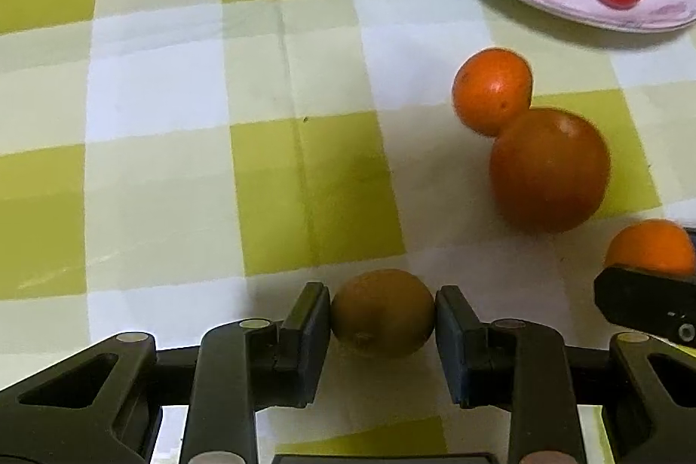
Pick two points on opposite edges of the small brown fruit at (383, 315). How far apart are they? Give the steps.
True span ≈ 2.4 cm
Opposite edges: (383, 269), (383, 357)
Span in the image = 357 − 269 = 88 px
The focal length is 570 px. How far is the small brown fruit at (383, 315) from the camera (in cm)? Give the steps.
Distance from the camera = focal length × true span ÷ span in the image = 570 × 2.4 ÷ 88 = 15.5 cm
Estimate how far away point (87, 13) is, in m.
0.208
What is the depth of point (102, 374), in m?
0.086
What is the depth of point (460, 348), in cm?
11.1
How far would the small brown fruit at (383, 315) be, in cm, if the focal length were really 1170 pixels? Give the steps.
Distance from the camera = focal length × true span ÷ span in the image = 1170 × 2.4 ÷ 88 = 31.9 cm
